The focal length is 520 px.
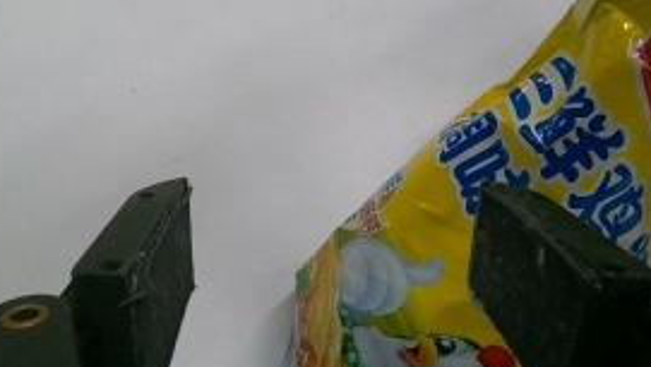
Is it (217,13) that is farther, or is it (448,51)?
(448,51)

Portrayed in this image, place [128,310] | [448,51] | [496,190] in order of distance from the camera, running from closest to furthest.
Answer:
1. [128,310]
2. [496,190]
3. [448,51]

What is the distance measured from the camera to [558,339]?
0.257ft

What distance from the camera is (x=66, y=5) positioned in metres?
0.284

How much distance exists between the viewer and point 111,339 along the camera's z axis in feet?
0.228

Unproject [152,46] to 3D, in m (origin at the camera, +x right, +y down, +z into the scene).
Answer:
(-0.098, -0.077, 0.292)

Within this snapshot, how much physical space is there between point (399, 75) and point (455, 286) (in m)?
0.228

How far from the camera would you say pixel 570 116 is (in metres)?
0.147

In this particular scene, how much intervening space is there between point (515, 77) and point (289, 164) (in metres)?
0.140

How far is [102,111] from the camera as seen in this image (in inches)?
10.10

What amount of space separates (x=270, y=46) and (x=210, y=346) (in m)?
0.192

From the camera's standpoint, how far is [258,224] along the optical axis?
0.849ft

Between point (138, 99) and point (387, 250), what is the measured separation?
0.167 metres

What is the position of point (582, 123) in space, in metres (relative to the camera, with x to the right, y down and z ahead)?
(0.068, -0.016, 0.146)

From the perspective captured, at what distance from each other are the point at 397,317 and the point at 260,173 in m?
0.133

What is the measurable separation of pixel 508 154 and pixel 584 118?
0.86 inches

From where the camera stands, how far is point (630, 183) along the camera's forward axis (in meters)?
0.134

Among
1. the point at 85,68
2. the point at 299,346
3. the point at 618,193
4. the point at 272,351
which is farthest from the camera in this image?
the point at 85,68

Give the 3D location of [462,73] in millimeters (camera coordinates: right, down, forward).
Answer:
(98, -79, 391)

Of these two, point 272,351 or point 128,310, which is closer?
point 128,310

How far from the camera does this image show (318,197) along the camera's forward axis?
282 millimetres

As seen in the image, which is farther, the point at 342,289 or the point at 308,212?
the point at 308,212

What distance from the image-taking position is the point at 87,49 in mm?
274
